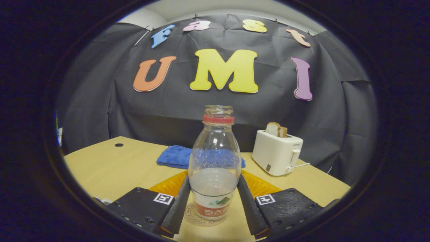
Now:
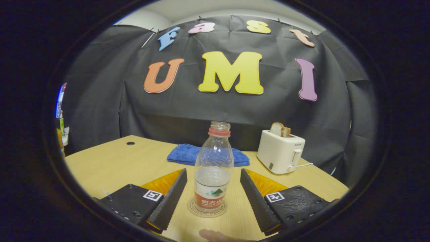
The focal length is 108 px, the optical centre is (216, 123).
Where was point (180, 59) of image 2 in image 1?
[172, 57]
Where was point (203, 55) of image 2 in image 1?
[196, 53]
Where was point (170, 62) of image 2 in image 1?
[161, 60]
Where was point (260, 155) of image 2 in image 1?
[255, 156]
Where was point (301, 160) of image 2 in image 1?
[298, 161]
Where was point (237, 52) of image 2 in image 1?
[232, 50]
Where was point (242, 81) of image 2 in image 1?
[236, 80]
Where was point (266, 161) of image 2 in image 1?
[263, 163]
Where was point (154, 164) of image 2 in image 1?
[143, 167]
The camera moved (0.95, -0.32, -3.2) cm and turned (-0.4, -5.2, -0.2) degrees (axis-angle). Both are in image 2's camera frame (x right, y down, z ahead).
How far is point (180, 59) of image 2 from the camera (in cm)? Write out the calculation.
Match in image 1: (172, 57)
Lens distortion: too large to triangulate
Estimated depth ≈ 60.5 cm
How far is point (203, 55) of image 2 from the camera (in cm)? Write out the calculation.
Match in image 1: (196, 53)
Lens distortion: too large to triangulate
Estimated depth ≈ 56.2 cm
